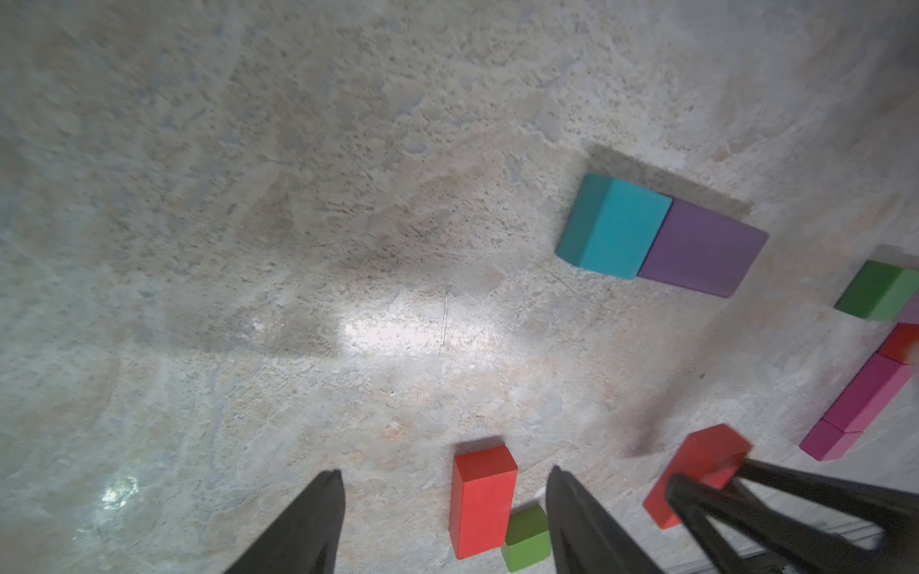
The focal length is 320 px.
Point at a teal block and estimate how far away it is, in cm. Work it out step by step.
Pixel: (617, 216)
Edges: (572, 212), (652, 243)
Apparent span = sqrt((652 - 572)^2 + (243 - 212)^2) = 86 px
Actual span: about 3.2 cm
Depth = focal length * actual span / apparent span = 320 * 3.2 / 86 = 11.9 cm
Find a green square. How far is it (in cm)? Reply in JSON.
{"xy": [528, 545], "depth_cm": 19.0}
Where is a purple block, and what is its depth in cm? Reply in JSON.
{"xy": [706, 248], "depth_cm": 12.7}
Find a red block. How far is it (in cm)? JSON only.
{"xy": [486, 469], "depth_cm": 15.5}
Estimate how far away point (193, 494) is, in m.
0.13
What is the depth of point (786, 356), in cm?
20.5
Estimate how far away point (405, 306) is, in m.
0.12
